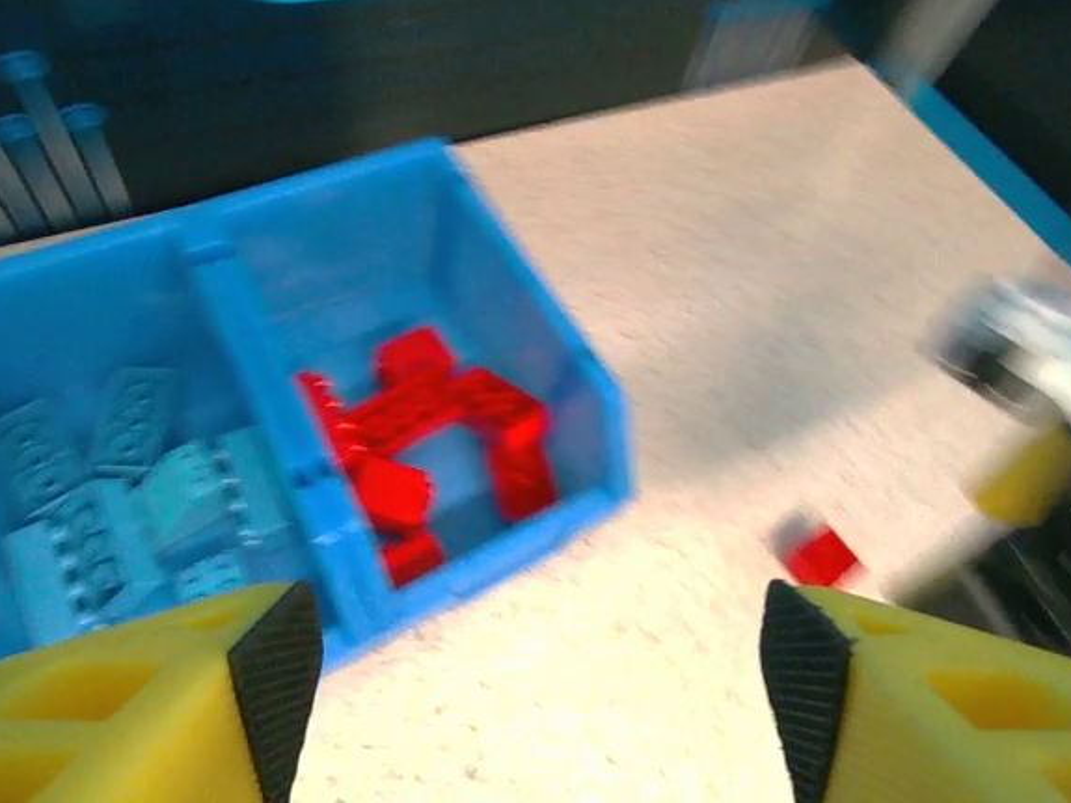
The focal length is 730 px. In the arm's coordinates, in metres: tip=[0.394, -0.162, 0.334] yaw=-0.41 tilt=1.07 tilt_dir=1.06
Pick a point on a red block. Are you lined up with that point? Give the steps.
Red block: pixel (416, 351)
Spot straight below the gripper: (420, 778)
Gap right in the picture ≈ -0.027 m
Gap up in the picture ≈ 0.228 m
Picture right, in the arm's axes = (cos(yaw), sin(yaw)) = (cos(-0.41), sin(-0.41)) = (0.917, -0.399)
Picture up, in the arm's axes = (-sin(yaw), cos(yaw)) = (0.399, 0.917)
Move = gap right × picture right + gap up × picture up = -0.027 × (0.917, -0.399) + 0.228 × (0.399, 0.917) = (0.066, 0.220) m
Target = tip + move = (0.394, -0.162) + (0.066, 0.220) = (0.460, 0.058) m
Distance to move = √(0.066² + 0.220²) = 0.230 m
Lined up (within 0.02 m)? 0.230 ≥ 0.02, so no
